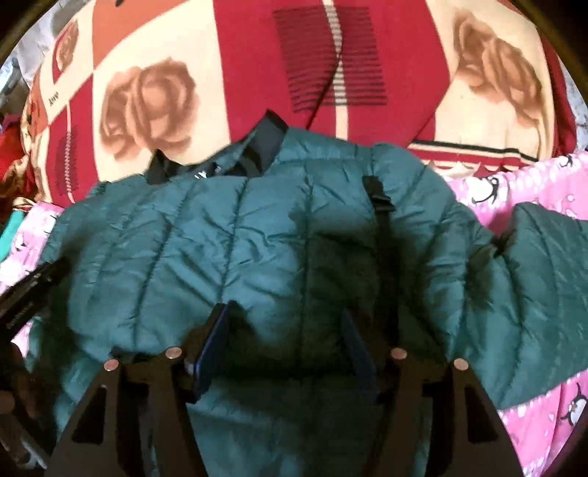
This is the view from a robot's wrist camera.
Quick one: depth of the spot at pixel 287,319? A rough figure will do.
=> The spot at pixel 287,319 appears at a camera distance of 11cm.
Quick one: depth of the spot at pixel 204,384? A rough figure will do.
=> The spot at pixel 204,384 appears at a camera distance of 7cm.
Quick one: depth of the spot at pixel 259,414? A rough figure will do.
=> The spot at pixel 259,414 appears at a camera distance of 9cm.
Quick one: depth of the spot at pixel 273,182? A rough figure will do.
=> The spot at pixel 273,182 appears at a camera distance of 16cm.
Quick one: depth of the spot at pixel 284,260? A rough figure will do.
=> The spot at pixel 284,260 appears at a camera distance of 13cm.
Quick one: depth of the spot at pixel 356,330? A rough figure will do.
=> The spot at pixel 356,330 appears at a camera distance of 9cm.
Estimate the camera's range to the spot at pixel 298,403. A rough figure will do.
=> The picture puts the spot at pixel 298,403 at a depth of 10cm.
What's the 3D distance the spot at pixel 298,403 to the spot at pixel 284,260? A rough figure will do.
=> A string stretched from the spot at pixel 298,403 to the spot at pixel 284,260 would measure 8cm.
